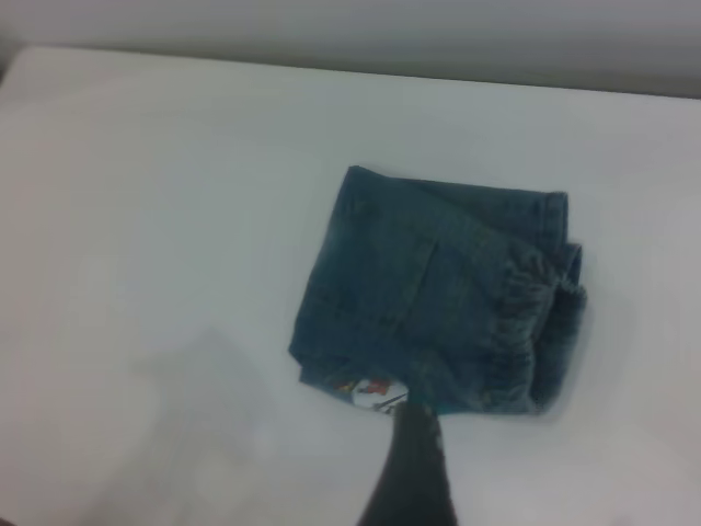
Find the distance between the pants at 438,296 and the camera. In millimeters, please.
635
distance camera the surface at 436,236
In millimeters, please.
658
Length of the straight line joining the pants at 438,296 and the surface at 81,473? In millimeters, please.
432
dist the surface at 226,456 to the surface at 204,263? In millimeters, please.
222
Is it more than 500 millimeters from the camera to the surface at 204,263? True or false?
True.
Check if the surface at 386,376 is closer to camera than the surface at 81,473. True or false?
True.
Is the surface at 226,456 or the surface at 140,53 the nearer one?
surface at 226,456
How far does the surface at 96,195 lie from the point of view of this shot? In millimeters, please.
870
